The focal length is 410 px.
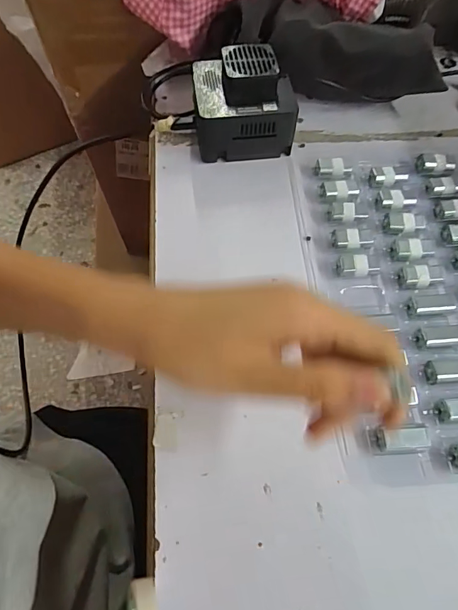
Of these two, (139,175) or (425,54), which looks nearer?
(425,54)

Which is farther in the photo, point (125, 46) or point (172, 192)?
point (125, 46)

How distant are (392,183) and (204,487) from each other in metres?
0.27

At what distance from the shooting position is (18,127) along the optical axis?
1.26 m

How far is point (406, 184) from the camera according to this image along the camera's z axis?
33.0cm

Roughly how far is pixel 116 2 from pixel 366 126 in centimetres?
25.3

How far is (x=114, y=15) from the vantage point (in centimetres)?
38.2

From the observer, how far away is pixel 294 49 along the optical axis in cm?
33.9

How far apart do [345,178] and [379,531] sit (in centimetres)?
25.0

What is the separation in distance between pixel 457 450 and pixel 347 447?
6.2cm

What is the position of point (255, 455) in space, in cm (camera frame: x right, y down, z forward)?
(1.5, 8.9, 24.1)

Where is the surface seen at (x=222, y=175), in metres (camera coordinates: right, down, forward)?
(-0.006, -0.109, 0.345)

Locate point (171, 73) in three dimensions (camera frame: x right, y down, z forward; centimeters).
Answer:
(-5.4, -21.8, 38.6)

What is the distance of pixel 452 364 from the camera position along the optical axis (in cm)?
26.1

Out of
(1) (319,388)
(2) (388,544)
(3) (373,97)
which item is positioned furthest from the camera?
(3) (373,97)

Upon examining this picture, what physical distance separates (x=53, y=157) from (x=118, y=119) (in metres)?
1.01

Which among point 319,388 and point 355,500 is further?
point 355,500

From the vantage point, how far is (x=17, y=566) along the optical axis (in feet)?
0.86

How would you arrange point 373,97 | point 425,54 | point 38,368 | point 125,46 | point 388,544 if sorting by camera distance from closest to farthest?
point 388,544, point 425,54, point 373,97, point 125,46, point 38,368

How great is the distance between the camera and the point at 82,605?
12.21 inches

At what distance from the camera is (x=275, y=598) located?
0.687 ft

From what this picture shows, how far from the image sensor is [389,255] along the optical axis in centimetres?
29.9

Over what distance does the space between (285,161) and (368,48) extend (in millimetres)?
111
